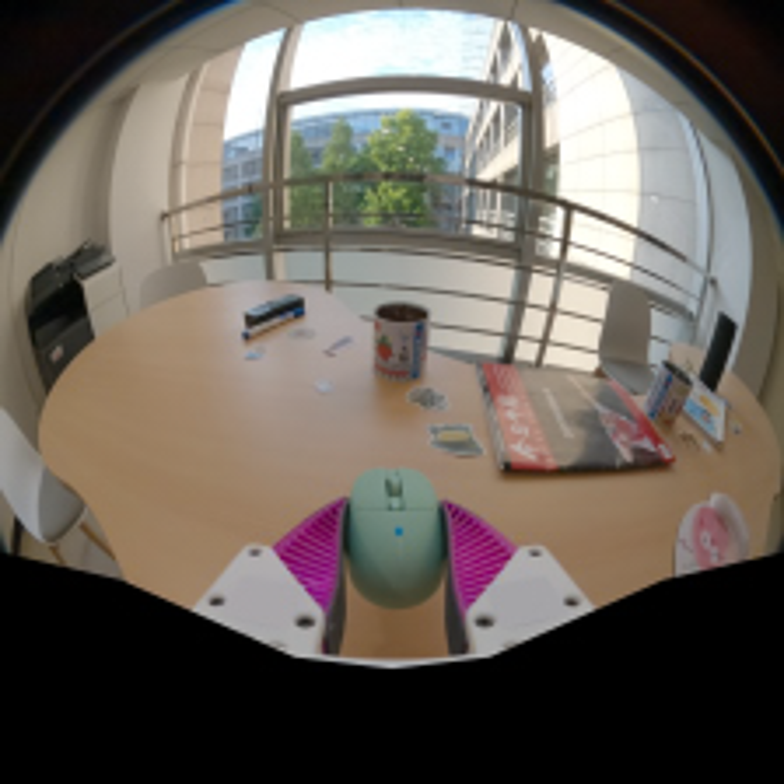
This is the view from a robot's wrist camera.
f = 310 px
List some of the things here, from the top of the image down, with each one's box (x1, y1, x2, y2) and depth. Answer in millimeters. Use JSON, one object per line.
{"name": "white chair", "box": [140, 262, 206, 308], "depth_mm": 1040}
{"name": "white chair", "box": [598, 280, 654, 396], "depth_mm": 1069}
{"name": "patterned can", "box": [374, 301, 430, 382], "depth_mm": 365}
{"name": "red and black book", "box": [476, 364, 676, 472], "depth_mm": 341}
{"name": "sticker", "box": [406, 388, 448, 410], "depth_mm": 378}
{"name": "sticker", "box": [427, 424, 483, 455], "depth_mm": 318}

